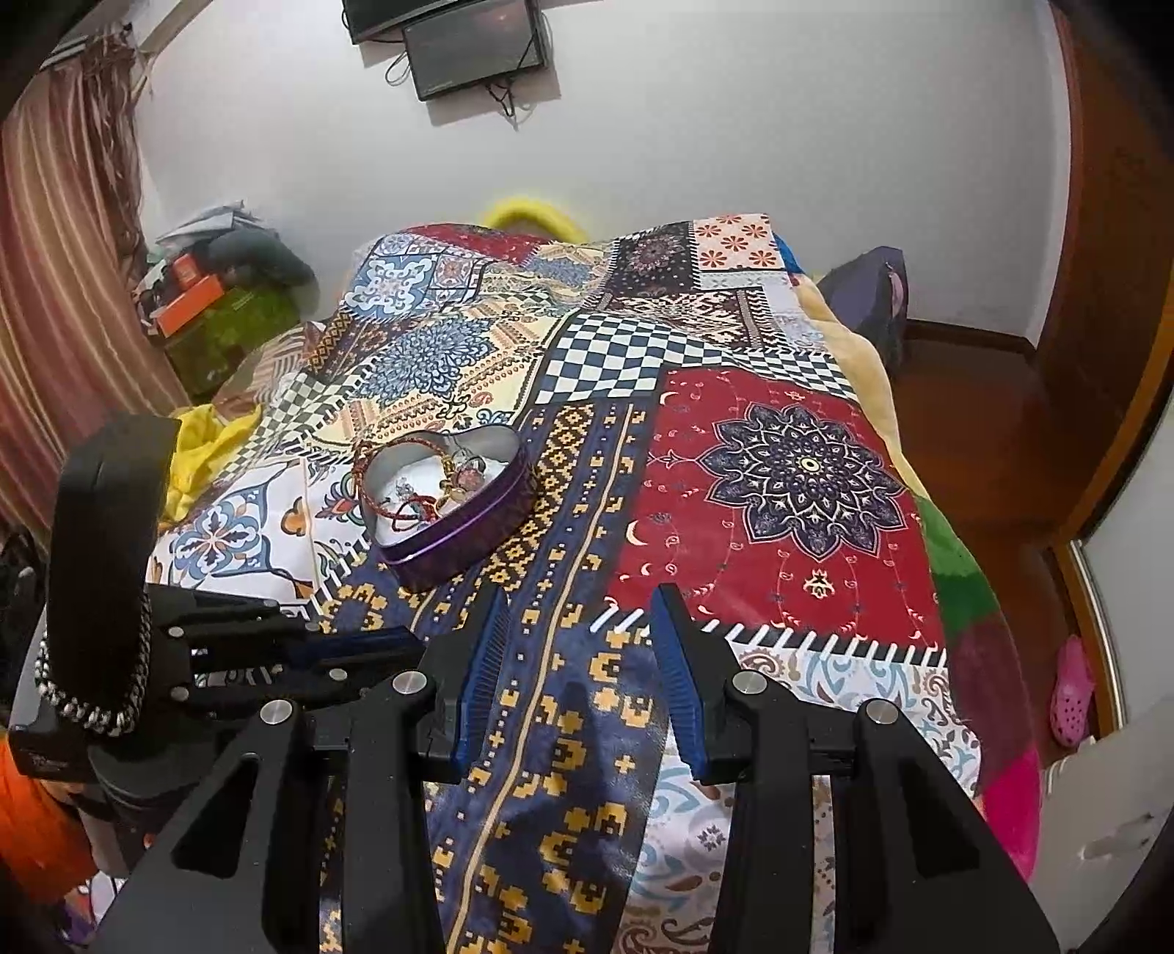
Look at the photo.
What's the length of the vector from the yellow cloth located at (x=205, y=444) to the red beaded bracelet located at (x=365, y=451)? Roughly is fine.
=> 564 millimetres
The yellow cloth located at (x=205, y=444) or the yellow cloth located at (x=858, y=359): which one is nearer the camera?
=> the yellow cloth located at (x=858, y=359)
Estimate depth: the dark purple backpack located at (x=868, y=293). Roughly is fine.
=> 1004 millimetres
